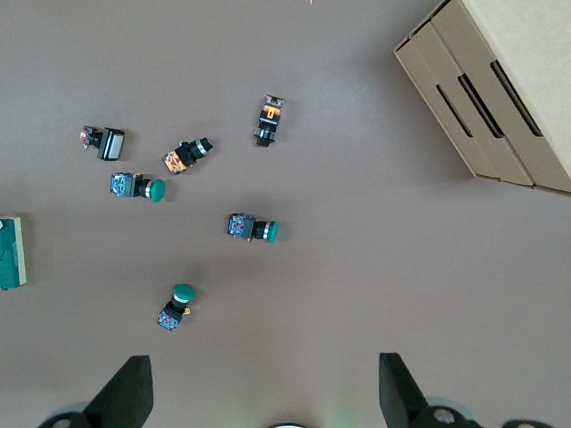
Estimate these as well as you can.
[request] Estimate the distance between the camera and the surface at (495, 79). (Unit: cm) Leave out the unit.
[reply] 38.5
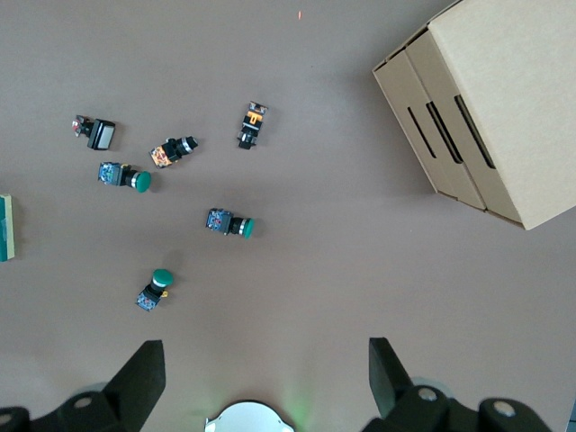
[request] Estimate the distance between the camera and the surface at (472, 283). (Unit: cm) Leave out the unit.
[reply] 66.1
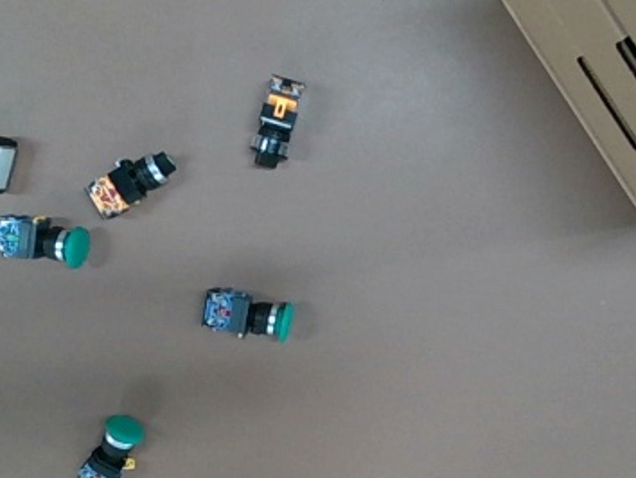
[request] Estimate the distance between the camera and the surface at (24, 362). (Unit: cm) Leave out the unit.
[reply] 66.2
